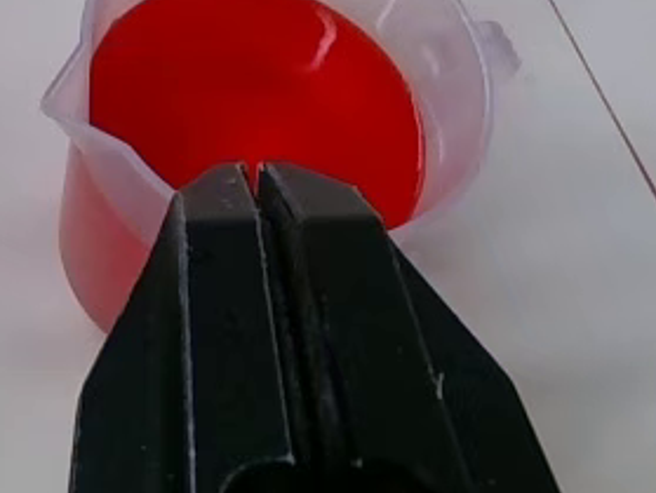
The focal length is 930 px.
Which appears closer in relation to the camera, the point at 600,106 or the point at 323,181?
the point at 323,181

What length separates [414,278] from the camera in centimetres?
7.5

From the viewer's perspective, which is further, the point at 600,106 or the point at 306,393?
the point at 600,106

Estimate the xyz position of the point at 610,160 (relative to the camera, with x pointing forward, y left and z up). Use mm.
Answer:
(359, -102, 32)

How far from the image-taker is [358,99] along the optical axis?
231 millimetres

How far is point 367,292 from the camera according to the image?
0.234 ft

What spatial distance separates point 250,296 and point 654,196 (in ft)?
1.03

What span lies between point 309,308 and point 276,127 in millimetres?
161

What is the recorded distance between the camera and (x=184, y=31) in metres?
0.21

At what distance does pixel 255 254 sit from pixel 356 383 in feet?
0.05

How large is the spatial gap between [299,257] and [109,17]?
13.9 centimetres

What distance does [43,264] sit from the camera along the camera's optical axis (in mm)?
269

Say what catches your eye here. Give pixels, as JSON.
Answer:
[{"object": "beaker", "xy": [250, 95]}]

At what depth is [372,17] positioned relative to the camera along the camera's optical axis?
23.2 cm

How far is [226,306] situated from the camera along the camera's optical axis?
68mm

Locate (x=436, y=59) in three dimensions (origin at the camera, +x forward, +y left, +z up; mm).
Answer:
(228, -26, 45)

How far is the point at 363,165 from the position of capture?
8.94 inches
